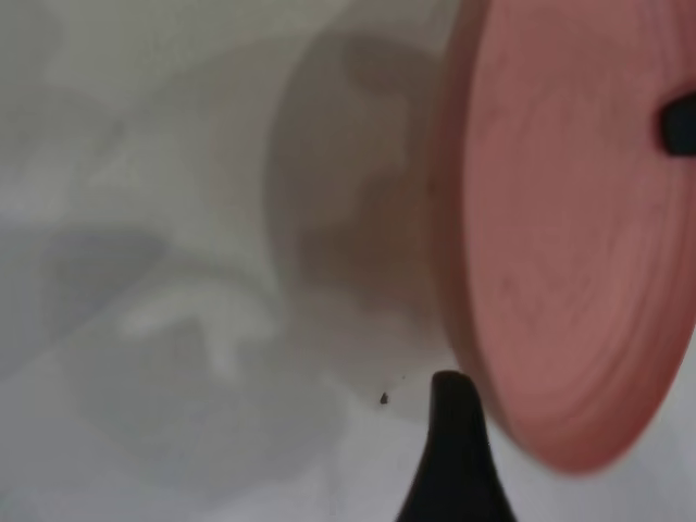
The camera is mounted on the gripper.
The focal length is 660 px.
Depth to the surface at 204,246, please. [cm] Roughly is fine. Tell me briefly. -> 26 centimeters.
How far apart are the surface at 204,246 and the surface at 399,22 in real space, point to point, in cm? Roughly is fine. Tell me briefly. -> Roughly 14 centimeters in a straight line.
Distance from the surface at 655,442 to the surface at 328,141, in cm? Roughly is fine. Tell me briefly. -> I get 24 centimeters.
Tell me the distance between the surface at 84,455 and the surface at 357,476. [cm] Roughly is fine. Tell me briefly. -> About 11 centimeters.
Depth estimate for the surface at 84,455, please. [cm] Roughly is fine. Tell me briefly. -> Approximately 24 centimeters.
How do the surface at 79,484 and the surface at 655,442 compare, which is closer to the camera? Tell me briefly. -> That would be the surface at 79,484.
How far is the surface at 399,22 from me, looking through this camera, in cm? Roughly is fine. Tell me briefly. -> Somewhere near 31 centimeters.
